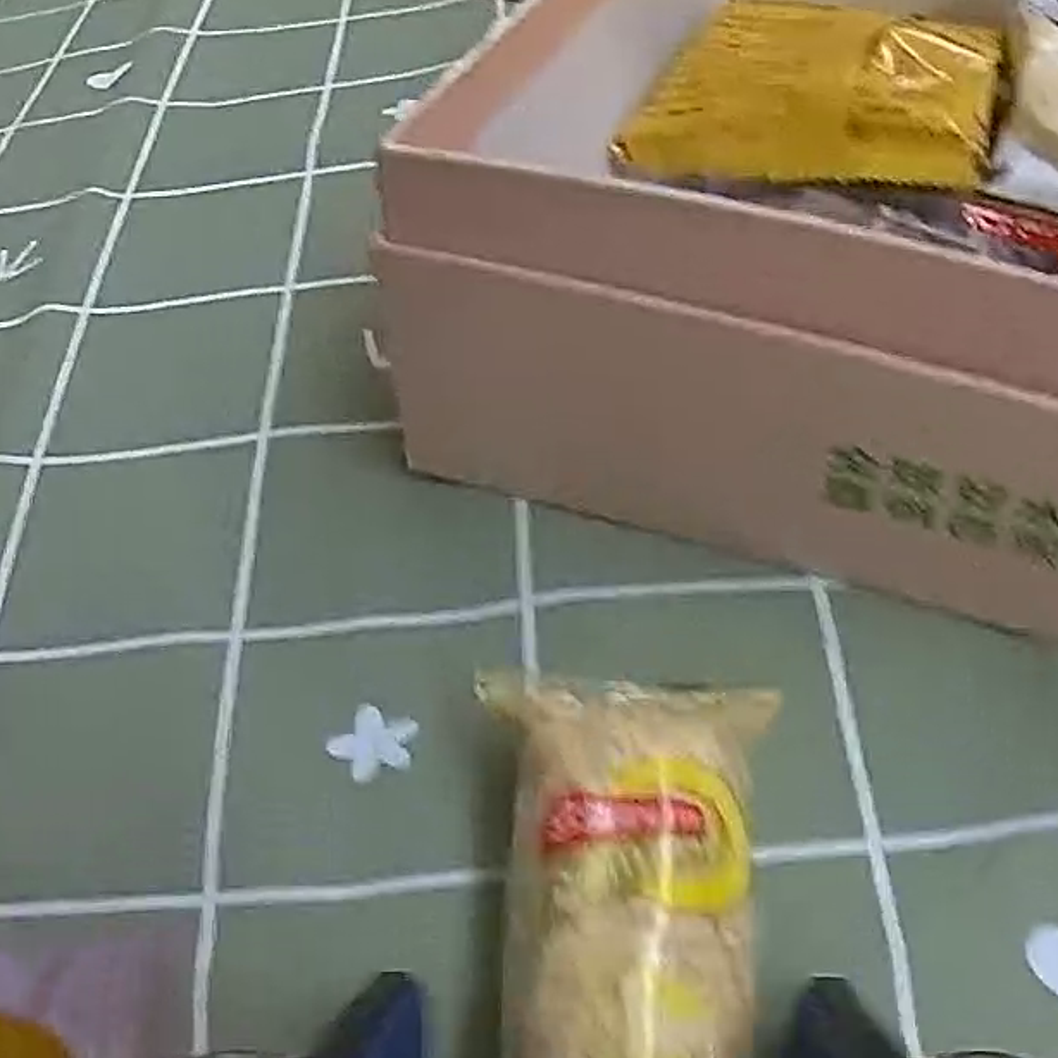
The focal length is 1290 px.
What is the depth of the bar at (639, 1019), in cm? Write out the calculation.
True span ≈ 3.1 cm
Opposite edges: (502, 1016), (755, 1023)
Apparent span = √((755 - 502)² + (1023 - 1016)²) = 253 px
Distance from the camera = focal length × true span / apparent span = 1290 × 3.1 / 253 = 15.8 cm
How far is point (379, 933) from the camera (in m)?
0.178
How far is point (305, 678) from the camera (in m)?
0.205
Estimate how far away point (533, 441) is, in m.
0.212
